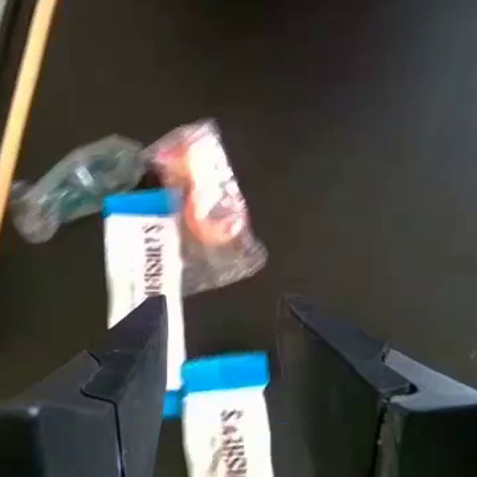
Centring the greenish sweet near (x=68, y=198) horizontally in the frame: does it need to travel right or left? right
Which side is the pink sweet near (x=207, y=213) on compared to the greenish sweet near (x=68, y=198) in the image, right or left? right
Is the greenish sweet near (x=68, y=198) narrow enough to fit in a gripper that opens to 4.8 centimetres? yes
